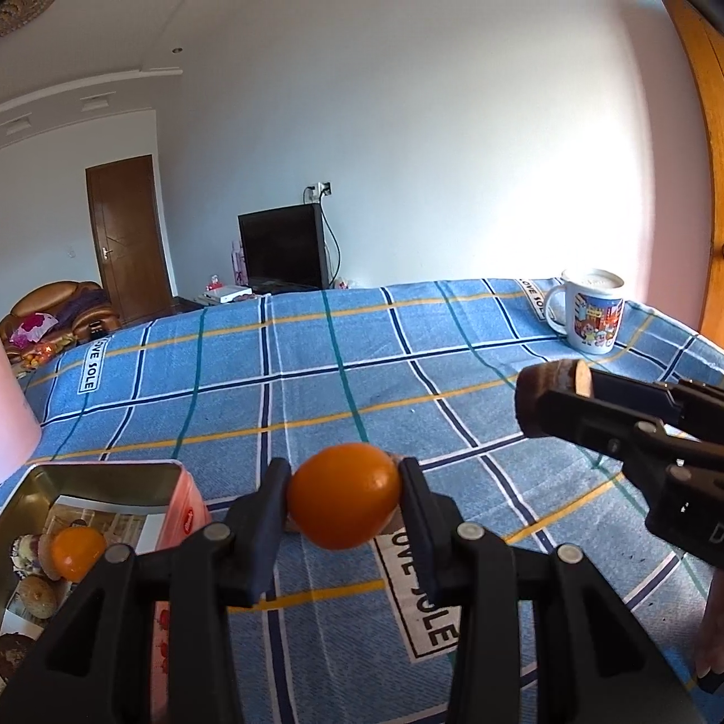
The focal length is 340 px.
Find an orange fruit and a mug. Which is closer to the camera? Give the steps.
Orange fruit: at (345, 491), depth ≈ 10.0 cm
Mug: at (596, 300), depth ≈ 32.3 cm
Comparison: 10.0 < 32.3
Answer: orange fruit
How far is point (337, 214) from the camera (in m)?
1.583
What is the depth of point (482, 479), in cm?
21.0
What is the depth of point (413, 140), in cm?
110.7
